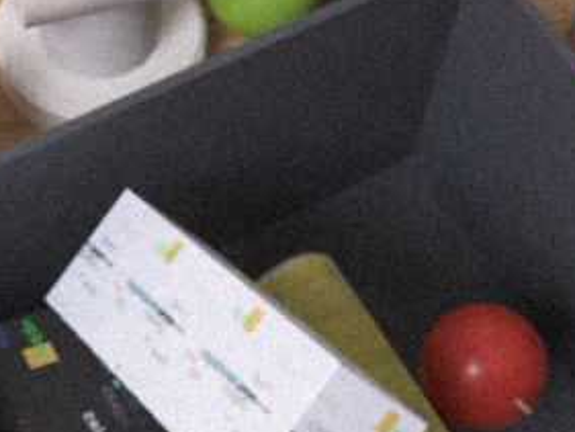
How far off is the box at pixel 236,375 from whoever took this picture? Answer in centimetres. Use a full sentence. As far as I can tell, the box at pixel 236,375 is 65.2 cm from the camera.
Quick one: depth of pixel 226,19? Answer in centimetres. Use a full sentence. The distance from the camera to pixel 226,19 is 100.5 cm.
how far apart the box at pixel 236,375 and pixel 246,54
Answer in centimetres. Use a full sentence. The straight-line distance between the box at pixel 236,375 and pixel 246,54 is 18.8 cm.
Need depth of pixel 129,363 from the camera. Answer in centimetres. Use a full sentence. Measured from the camera, pixel 129,363 is 70.1 cm away.
What's the camera's distance to pixel 160,74? Answer in centimetres. Use a full sentence. The camera's distance to pixel 160,74 comes out to 97.8 cm.
What is the depth value of pixel 246,54? Answer in centimetres. Use a full sentence. Relative to the camera, pixel 246,54 sits at a depth of 76.9 cm.
Could you tell me how far apart pixel 72,244 and pixel 129,363 really are? Answer in centimetres. Tell me briefly. Straight-line distance, pixel 72,244 to pixel 129,363: 15.7 cm.
Check whether the distance from the camera to pixel 72,244 is below 40 cm. No.
